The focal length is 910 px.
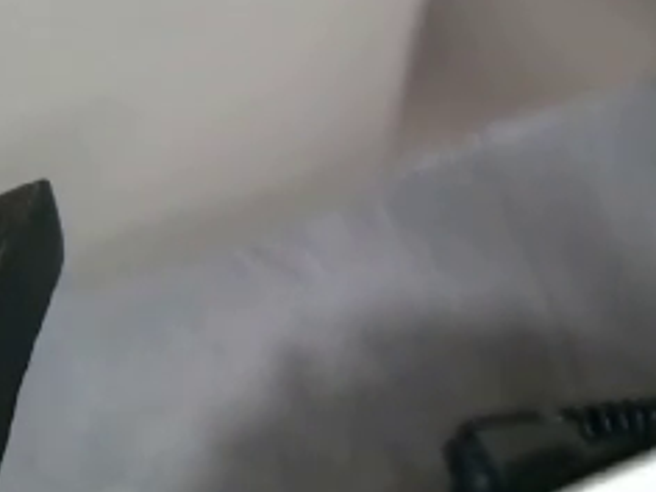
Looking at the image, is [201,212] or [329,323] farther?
[329,323]

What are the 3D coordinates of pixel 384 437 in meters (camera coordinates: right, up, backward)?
(0.046, -0.154, -0.732)

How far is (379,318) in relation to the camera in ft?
2.462

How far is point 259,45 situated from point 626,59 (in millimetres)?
416

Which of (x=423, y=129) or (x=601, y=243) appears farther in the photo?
(x=601, y=243)

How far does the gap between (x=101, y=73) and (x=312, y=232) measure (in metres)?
0.454

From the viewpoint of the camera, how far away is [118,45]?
301 millimetres

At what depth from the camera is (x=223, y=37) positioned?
327 mm

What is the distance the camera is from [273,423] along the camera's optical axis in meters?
0.730

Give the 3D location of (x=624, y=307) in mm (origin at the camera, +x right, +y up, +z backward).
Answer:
(248, -51, -758)

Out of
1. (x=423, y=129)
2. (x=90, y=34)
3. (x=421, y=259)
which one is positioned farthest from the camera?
(x=421, y=259)

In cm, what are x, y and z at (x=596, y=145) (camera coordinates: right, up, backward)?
(23.3, 8.7, -78.7)

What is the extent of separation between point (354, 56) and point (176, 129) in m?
0.083

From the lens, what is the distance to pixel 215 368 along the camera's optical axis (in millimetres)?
736

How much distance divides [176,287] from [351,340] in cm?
14.9

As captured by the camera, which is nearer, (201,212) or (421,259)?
(201,212)

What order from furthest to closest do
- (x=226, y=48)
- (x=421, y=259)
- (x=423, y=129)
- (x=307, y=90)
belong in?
(x=421, y=259) → (x=423, y=129) → (x=307, y=90) → (x=226, y=48)

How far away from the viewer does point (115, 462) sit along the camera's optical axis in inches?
28.23

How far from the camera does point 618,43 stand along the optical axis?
2.215ft

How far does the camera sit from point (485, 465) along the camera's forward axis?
523mm

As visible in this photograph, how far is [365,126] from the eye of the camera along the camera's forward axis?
49.2cm

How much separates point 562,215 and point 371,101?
0.365 metres

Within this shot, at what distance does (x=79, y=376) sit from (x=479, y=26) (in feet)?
1.355
